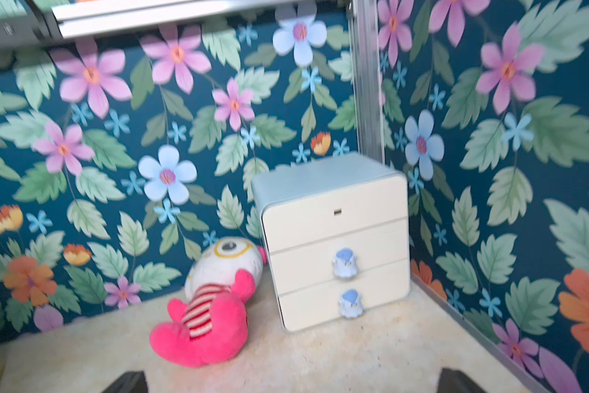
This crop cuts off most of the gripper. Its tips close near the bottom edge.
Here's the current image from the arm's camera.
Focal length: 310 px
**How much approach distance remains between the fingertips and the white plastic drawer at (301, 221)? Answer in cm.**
24.9

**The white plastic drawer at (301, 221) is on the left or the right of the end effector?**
right

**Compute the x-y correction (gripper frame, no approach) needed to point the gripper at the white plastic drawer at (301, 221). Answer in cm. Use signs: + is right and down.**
(1.8, 7.9)

